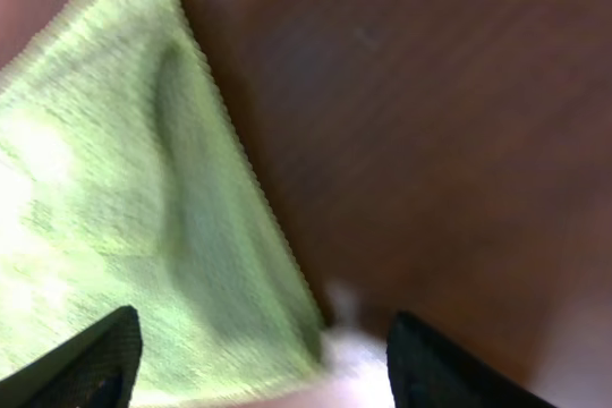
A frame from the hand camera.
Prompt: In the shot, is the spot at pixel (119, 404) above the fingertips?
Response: no

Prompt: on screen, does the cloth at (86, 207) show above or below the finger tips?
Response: above

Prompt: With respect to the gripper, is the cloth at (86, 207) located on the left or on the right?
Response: left

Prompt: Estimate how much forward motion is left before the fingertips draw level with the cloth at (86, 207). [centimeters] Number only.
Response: 4.4

